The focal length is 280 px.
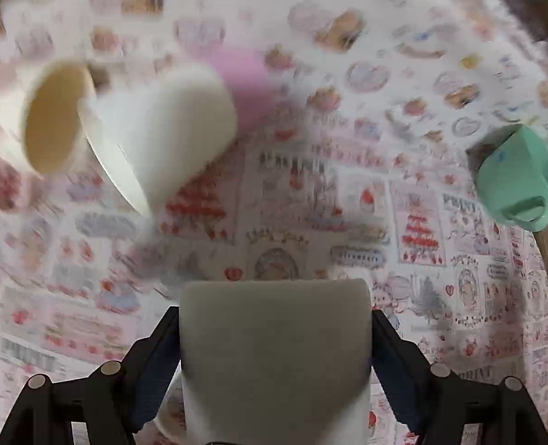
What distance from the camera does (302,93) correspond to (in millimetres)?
217

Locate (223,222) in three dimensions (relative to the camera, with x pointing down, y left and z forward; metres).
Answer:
(0.000, 0.033, 0.181)

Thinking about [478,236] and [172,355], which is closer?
[172,355]

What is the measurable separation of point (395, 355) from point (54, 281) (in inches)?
7.70

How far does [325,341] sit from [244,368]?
29 millimetres

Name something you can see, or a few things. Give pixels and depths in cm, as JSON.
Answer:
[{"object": "white cup", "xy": [274, 390], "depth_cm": 8.1}]

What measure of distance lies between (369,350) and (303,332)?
0.029 m

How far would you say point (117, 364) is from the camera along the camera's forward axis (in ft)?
0.230

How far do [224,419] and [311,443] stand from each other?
0.106ft

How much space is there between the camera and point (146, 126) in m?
0.117

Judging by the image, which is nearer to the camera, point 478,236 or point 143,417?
point 143,417

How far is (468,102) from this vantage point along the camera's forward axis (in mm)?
200

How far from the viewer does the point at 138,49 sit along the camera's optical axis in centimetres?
15.8

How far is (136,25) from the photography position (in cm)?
13.9

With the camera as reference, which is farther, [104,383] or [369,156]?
[369,156]

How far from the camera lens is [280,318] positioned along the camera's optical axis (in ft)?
0.292

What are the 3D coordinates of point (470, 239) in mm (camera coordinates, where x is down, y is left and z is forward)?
(13, -190, 224)

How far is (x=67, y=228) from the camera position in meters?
0.156
